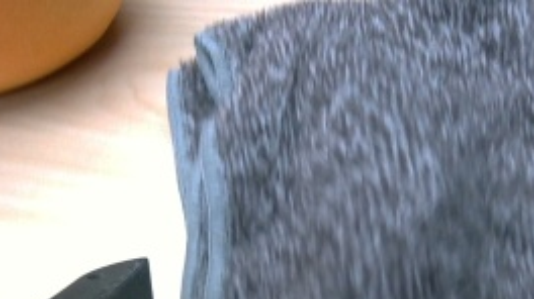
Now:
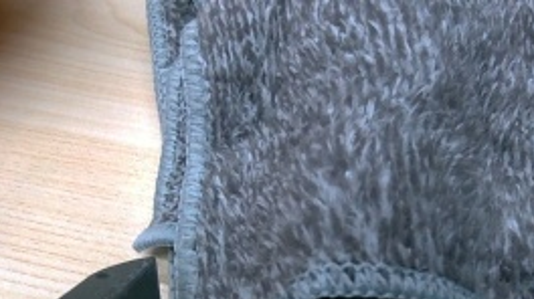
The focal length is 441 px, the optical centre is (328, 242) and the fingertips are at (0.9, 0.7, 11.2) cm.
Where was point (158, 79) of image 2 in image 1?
[180, 170]
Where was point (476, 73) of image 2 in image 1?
[476, 167]
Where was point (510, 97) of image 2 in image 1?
[511, 183]
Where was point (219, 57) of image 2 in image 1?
[235, 160]
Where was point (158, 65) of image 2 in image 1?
[179, 155]
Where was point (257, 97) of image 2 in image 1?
[272, 193]
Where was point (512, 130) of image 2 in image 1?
[513, 217]
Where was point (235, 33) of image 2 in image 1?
[250, 135]
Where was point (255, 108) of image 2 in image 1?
[271, 202]
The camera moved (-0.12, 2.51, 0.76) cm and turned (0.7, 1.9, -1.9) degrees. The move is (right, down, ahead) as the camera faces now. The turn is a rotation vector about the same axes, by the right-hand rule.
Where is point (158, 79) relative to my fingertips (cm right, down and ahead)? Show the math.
Same point in image 1: (180, 170)
Lens distortion: small
With the camera's turn undone = (180, 170) rotated by (-0.7, -1.9, 1.9) degrees = (166, 170)
Parallax in y = 170 − 79 = 91 px
Pixels from centre = 170 − 242 = -72 px
Depth = (focal length × move down − pixels from centre × move ahead) ÷ parallax = (441 × 2.51 − (-72) × 0.76) ÷ 91 = (1106.91 − (-54.72)) ÷ 91 = 1161.63 ÷ 91 = 12.8 cm
Right of the camera = (x − centre x) × depth ÷ focal length = (158 − 328) × 12.8 ÷ 441 = -4.9 cm
Down from the camera = (y − centre y) × depth ÷ focal length = (79 − 242) × 12.8 ÷ 441 = -4.7 cm
Offset = (right, down, depth) − fingertips = (-4.9, -4.7, 12.8) − (0.9, 0.7, 11.2) = (-5.8, -5.4, 1.6) cm
Between the fingers? no
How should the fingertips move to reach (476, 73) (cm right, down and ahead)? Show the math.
Same point in image 1: (476, 167)
Lens distortion: small
With the camera's turn undone = (476, 167) rotated by (-0.7, -1.9, 1.9) degrees = (462, 178)
Parallax in y = 178 − 73 = 105 px
Pixels from centre = 178 − 242 = -64 px
Depth = (focal length × move down − pixels from centre × move ahead) ÷ parallax = (441 × 2.51 − (-64) × 0.76) ÷ 105 = (1106.91 − (-48.64)) ÷ 105 = 1155.55 ÷ 105 = 11.0 cm
Right of the camera = (x − centre x) × depth ÷ focal length = (476 − 328) × 11.0 ÷ 441 = 3.7 cm
Down from the camera = (y − centre y) × depth ÷ focal length = (73 − 242) × 11.0 ÷ 441 = -4.2 cm
Offset = (right, down, depth) − fingertips = (3.7, -4.2, 11.0) − (0.9, 0.7, 11.2) = (2.8, -4.9, -0.2) cm
Between the fingers? no
